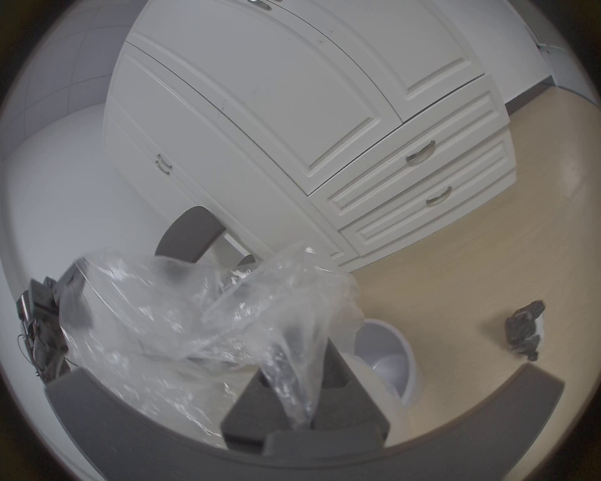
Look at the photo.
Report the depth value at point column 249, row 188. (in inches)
24.2
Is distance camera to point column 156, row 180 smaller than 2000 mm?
yep
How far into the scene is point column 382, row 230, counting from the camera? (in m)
0.609
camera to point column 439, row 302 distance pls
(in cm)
39.4
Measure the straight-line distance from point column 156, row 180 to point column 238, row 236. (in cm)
57.3
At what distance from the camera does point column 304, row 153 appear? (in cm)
49.3
